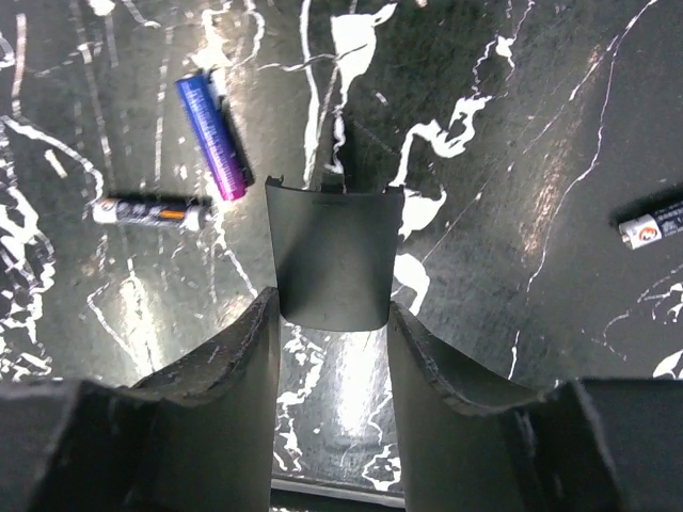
How far off is the surface at column 238, row 312 from whoever took this picture?
a. 0.195 metres b. 0.307 metres

a

How far off is the surface at column 545, row 177 from whoever took this picture?
a. 0.146 metres b. 0.101 metres c. 0.210 metres d. 0.070 metres

a

How far off is the surface at column 366, row 370 from whoever took this picture?
a. 0.208 metres b. 0.965 metres c. 0.448 metres d. 0.097 metres

a

How far off is the surface at column 605, row 232 from whoever took this picture?
a. 0.097 metres b. 0.155 metres

b

How far off is the surface at column 385, row 122 from whoever took this picture?
a. 0.072 metres b. 0.141 metres

b

How far off is the surface at column 653, row 105 from whoever took this picture?
a. 0.345 metres b. 0.562 metres c. 0.130 metres d. 0.211 metres

c

Estimate depth: the surface at column 364, row 398.
a. 0.313 metres b. 0.220 metres

b

